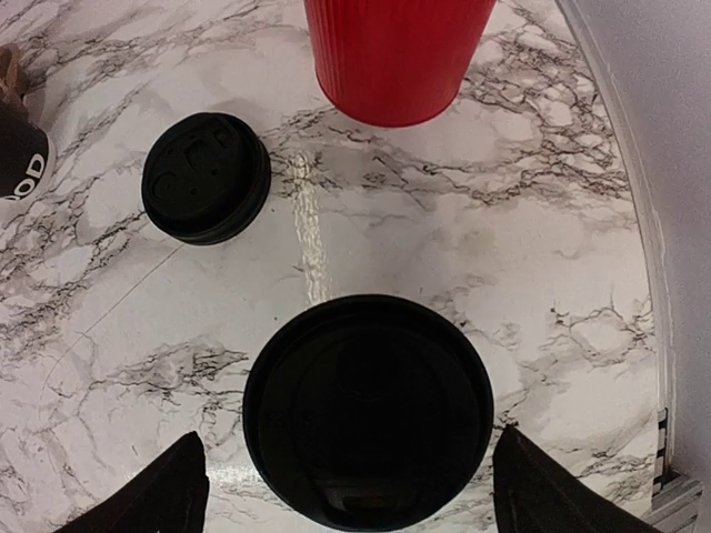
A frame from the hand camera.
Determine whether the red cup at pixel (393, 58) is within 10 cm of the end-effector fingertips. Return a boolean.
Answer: False
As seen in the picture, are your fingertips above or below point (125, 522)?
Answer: Above
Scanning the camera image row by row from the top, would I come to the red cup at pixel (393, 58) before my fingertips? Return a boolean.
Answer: True
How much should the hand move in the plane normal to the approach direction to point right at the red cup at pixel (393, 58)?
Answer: Right by 2.3 cm, up by 10.4 cm
